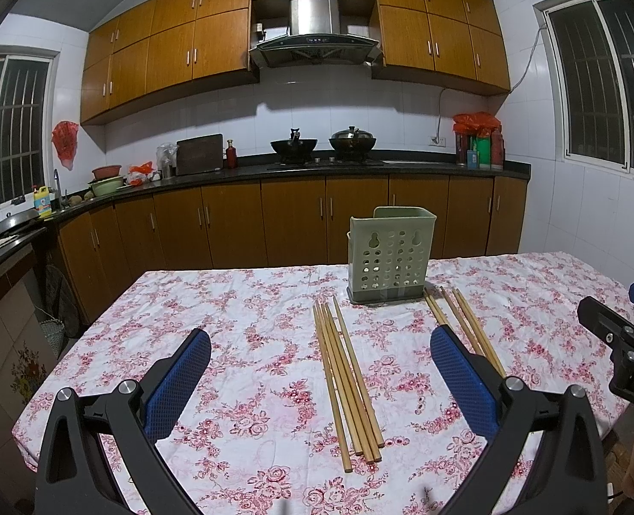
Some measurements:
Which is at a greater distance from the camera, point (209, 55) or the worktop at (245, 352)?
Point (209, 55)
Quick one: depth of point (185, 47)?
125.3 centimeters
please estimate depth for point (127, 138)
180.3 centimeters
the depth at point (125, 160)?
187.1 centimeters
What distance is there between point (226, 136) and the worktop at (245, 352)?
199.9 centimeters
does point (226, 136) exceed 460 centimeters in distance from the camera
Nope
